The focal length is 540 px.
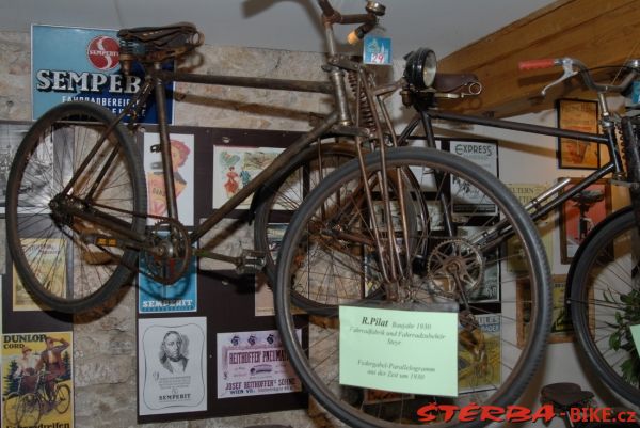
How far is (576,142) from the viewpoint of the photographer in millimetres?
2195

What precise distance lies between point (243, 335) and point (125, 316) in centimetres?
37

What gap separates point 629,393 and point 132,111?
4.92 feet

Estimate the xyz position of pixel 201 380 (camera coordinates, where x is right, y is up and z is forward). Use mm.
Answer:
(-370, -518, 1695)

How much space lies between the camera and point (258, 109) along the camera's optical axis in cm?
179

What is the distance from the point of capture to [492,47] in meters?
1.64

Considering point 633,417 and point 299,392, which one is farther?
point 299,392

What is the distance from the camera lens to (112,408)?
5.40 feet

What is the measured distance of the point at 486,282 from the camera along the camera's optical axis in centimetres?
198

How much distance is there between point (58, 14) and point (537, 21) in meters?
1.31

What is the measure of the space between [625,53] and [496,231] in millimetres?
498

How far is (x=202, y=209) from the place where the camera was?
1696mm

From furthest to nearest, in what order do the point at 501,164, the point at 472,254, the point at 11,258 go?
1. the point at 501,164
2. the point at 11,258
3. the point at 472,254

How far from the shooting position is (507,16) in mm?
1517

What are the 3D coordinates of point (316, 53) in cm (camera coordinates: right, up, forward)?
(-1, 54, 184)

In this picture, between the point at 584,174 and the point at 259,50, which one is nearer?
the point at 259,50

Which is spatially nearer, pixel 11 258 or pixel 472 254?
pixel 472 254

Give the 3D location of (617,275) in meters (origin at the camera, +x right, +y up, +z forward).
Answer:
(1.15, -0.24, 2.10)

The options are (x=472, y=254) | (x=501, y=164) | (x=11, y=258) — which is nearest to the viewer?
(x=472, y=254)

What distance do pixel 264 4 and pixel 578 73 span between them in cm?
80

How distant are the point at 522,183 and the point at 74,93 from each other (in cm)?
159

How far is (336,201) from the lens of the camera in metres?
1.38

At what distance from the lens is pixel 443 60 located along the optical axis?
1879mm
